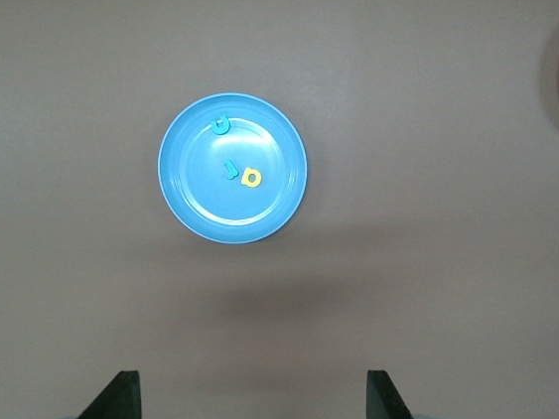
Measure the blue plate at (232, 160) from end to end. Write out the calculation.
True span ≈ 19.6 cm
Opposite edges: (232, 93), (232, 242)
Span in pixels = 242 − 93 = 149 px
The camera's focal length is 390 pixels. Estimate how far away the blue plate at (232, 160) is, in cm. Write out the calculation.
Depth = focal length × true span ÷ span in pixels = 390 × 19.6 ÷ 149 = 51.3 cm
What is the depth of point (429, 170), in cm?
53.3
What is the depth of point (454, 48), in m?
0.502
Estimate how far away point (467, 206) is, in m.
0.542
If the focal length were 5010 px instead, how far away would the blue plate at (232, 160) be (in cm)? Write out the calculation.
Depth = focal length × true span ÷ span in pixels = 5010 × 19.6 ÷ 149 = 659.0 cm
